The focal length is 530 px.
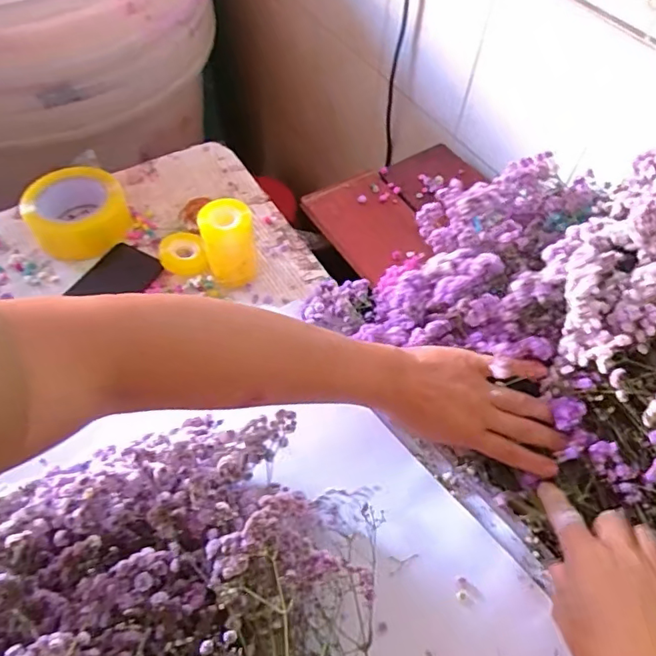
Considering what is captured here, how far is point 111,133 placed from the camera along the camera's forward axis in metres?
0.906

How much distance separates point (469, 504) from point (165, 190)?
57.0cm

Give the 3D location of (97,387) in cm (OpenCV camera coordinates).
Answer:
(-12.4, 3.2, 28.4)

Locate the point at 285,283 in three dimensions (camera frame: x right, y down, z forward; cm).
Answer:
(-5.4, -5.6, 65.9)

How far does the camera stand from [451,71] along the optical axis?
0.776 meters

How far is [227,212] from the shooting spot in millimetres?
597

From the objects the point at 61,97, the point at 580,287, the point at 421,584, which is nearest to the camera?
the point at 580,287

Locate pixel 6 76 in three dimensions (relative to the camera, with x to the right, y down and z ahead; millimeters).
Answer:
(-487, -381, 796)

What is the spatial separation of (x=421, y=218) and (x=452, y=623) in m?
0.394

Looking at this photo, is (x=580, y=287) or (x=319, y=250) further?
(x=319, y=250)

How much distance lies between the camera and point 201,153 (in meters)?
0.797

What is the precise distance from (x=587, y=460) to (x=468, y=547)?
12.9 centimetres

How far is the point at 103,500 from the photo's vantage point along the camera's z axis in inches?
14.97

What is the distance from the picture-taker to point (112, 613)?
13.57 inches

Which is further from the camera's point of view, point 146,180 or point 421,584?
point 146,180

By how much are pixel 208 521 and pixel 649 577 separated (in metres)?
0.307

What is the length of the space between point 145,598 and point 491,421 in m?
0.304

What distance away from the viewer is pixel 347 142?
1.495 m

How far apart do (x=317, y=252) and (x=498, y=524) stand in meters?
0.401

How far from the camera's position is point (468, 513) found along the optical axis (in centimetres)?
48.5

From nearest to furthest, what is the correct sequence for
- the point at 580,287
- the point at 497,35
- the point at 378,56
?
the point at 580,287
the point at 497,35
the point at 378,56

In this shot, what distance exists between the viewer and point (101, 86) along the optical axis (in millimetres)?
848
